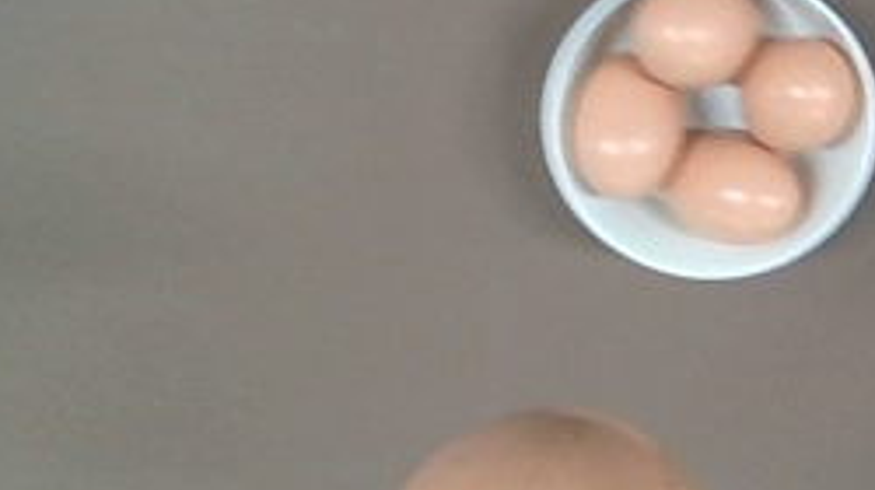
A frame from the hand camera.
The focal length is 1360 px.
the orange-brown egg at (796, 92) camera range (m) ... 0.478
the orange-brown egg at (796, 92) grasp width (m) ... 0.041
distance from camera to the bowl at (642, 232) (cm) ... 50.8
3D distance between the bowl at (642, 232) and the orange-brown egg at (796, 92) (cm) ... 8.0
